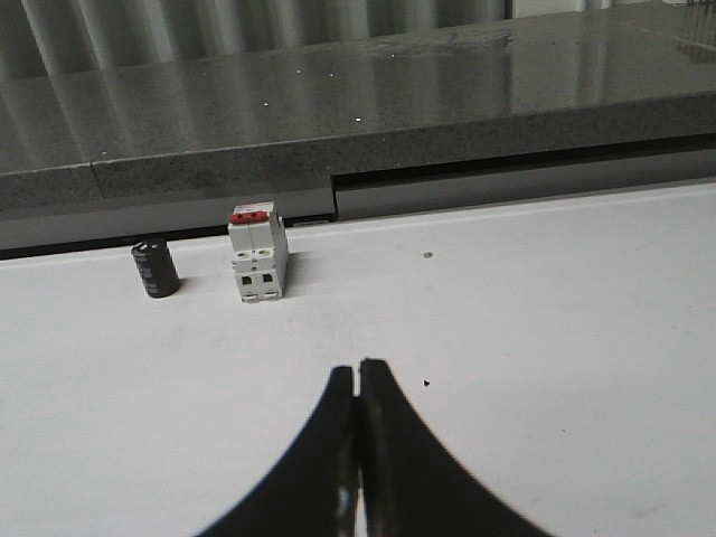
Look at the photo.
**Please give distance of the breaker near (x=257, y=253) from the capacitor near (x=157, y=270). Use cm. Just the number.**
9.5

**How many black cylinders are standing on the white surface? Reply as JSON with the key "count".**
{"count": 1}

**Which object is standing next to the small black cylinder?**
The white block with a red part

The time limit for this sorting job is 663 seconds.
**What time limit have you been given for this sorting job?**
The time limit is 663 seconds.

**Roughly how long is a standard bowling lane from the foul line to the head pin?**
About 18 metres (60 feet)

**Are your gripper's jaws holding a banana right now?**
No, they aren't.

